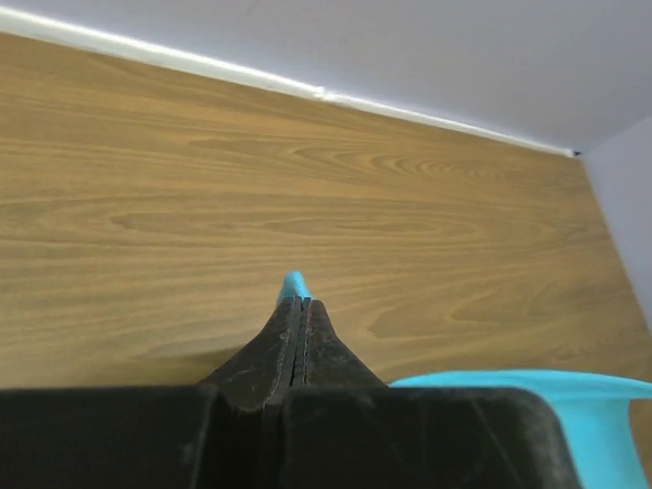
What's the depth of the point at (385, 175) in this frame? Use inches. 18.3
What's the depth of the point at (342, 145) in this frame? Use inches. 17.5
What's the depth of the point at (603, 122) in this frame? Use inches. 27.5
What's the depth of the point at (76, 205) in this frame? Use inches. 11.2
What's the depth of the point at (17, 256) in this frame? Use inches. 10.1
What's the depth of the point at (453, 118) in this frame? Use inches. 23.0
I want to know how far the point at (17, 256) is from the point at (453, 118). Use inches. 20.1
